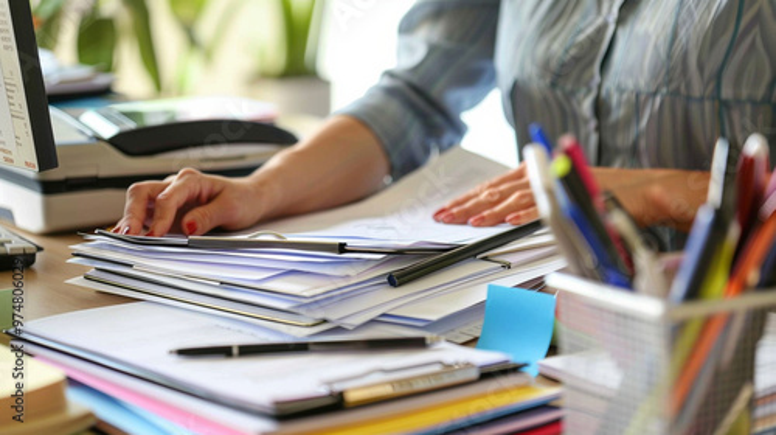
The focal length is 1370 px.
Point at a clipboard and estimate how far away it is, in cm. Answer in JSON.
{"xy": [306, 404], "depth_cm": 65.7}
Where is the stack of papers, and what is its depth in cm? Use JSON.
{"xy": [332, 275], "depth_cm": 80.9}
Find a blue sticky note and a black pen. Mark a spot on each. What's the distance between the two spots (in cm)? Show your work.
Blue sticky note: at (519, 323), depth ≈ 77.6 cm
Black pen: at (309, 345), depth ≈ 73.4 cm
Offset in the image plane ≈ 11.7 cm
Depth offset = 77.6 − 73.4 = 4.2 cm
Straight-line distance = √(offset in the image plane² + depth offset²) = √(11.7² + 4.2²) = 12.4 cm
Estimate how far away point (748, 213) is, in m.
0.59
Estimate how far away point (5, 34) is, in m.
0.89
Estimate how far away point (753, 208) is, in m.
0.60
